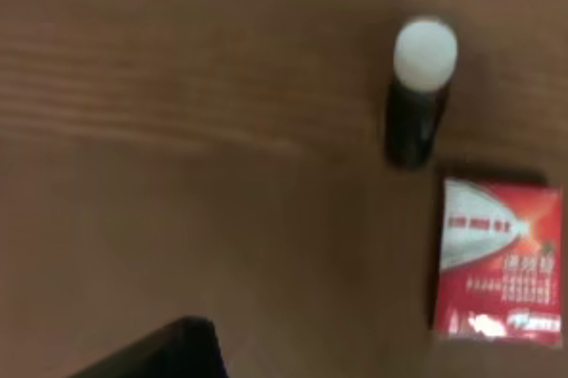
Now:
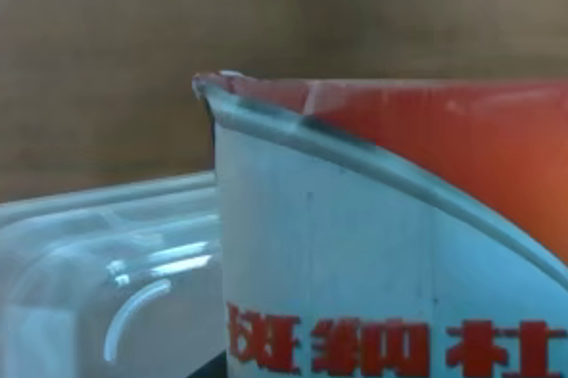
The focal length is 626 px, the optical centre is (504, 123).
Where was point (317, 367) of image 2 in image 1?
moved
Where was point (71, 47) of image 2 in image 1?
out of view
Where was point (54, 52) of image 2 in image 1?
out of view
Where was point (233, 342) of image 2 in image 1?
on the gripper
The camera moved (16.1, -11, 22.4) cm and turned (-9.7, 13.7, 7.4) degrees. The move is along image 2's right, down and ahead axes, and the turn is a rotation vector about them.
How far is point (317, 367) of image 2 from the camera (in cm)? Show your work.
In image 1: it moved, so can't triangulate
Depth: about 6.3 cm
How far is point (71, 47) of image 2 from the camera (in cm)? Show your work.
In image 1: out of view, so can't triangulate
Depth: about 24.0 cm
